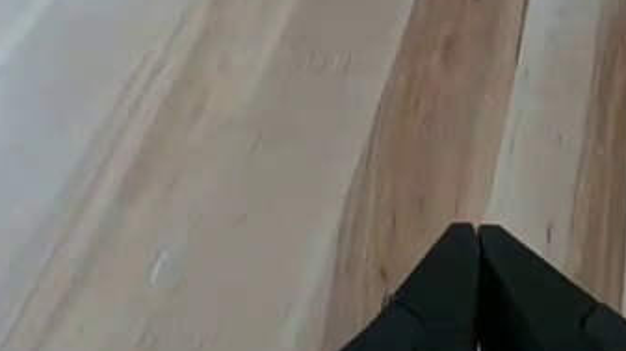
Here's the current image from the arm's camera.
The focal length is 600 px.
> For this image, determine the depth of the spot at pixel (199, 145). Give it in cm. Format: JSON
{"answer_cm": 20.8}
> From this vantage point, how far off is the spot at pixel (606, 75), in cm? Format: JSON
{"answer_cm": 20.2}
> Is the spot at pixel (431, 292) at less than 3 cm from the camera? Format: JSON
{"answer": false}
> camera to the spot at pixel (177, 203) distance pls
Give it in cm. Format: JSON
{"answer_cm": 19.9}
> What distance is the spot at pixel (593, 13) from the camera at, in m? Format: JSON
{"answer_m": 0.217}
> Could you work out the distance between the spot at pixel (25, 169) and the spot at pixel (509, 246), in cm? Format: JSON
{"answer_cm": 17.1}
